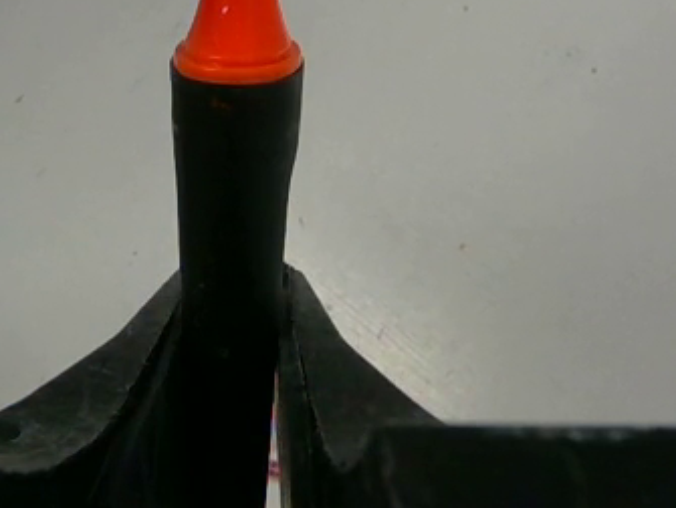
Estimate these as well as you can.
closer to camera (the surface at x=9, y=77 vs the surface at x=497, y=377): the surface at x=497, y=377
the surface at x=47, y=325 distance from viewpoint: 0.547 m
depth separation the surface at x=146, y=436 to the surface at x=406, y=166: 0.448 m
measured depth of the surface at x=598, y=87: 0.521 m
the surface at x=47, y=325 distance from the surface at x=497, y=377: 0.305 m
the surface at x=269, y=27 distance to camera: 0.093 m
